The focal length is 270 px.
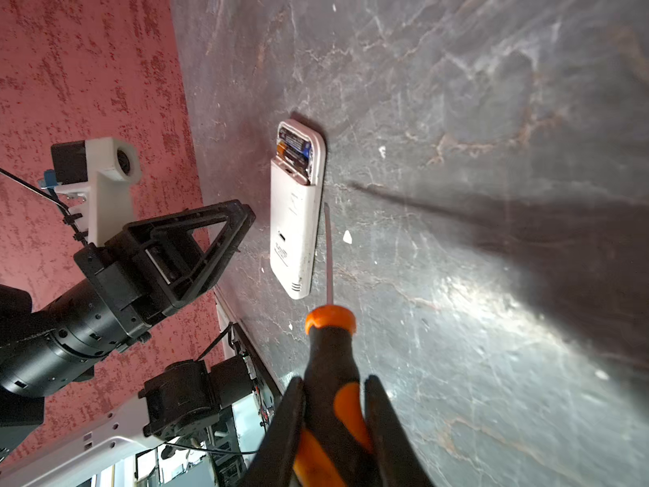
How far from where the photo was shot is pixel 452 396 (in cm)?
13.4

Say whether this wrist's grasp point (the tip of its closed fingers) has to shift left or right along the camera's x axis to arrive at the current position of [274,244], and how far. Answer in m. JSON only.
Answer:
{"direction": "left", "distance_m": 0.046}

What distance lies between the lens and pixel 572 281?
3.31 inches

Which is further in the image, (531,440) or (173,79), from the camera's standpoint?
(173,79)

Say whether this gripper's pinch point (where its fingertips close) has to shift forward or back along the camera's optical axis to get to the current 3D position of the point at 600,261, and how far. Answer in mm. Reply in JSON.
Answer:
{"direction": "back", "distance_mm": 18}

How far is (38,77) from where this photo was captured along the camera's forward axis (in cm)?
46.6

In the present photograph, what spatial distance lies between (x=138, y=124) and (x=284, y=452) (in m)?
0.668

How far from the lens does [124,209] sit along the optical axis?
0.226 m

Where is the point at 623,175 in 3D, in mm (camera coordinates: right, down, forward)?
(79, -17, 70)

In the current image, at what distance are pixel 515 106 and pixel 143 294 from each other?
222 mm

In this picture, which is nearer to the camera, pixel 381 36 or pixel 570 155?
pixel 570 155

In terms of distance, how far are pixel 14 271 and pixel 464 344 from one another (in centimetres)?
73.5

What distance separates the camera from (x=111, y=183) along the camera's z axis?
8.54 inches

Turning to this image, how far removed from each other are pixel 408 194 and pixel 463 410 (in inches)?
3.91

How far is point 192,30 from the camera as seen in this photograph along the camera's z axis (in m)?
0.396

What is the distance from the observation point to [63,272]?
0.547m

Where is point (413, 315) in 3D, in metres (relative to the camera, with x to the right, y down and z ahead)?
(0.047, 0.035, 0.144)

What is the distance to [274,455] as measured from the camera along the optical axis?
0.212ft

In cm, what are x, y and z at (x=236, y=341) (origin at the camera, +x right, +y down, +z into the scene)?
(-16.8, 17.5, 53.4)

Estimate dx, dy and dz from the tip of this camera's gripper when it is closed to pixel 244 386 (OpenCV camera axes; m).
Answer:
(-0.124, 0.158, 0.334)

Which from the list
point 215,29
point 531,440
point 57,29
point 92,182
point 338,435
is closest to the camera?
point 338,435

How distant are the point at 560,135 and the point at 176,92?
68.0cm

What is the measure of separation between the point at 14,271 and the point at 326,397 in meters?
0.707

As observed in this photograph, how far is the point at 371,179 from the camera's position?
0.150 m

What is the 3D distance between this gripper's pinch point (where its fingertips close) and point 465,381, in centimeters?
7.1

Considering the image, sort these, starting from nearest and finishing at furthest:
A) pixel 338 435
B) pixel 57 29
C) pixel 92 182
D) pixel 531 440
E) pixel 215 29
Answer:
pixel 338 435, pixel 531 440, pixel 92 182, pixel 215 29, pixel 57 29

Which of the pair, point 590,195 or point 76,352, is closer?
point 590,195
